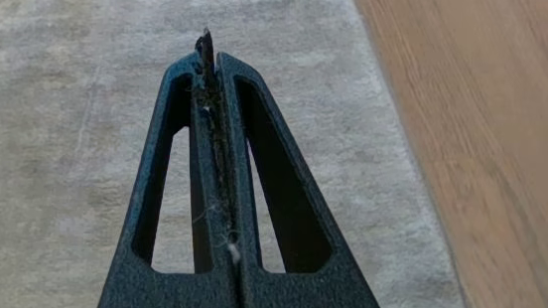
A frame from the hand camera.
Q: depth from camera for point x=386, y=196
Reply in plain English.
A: Roughly 90.4 cm from the viewpoint.
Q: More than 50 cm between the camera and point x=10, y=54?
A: Yep
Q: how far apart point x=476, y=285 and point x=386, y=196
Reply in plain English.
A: Best guess: 15.0 cm.
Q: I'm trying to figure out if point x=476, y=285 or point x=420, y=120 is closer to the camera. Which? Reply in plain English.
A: The closer one is point x=476, y=285.
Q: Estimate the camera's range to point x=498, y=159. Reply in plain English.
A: I'd estimate 96.1 cm.
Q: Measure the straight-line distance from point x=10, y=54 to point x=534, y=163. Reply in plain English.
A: approx 79.7 cm
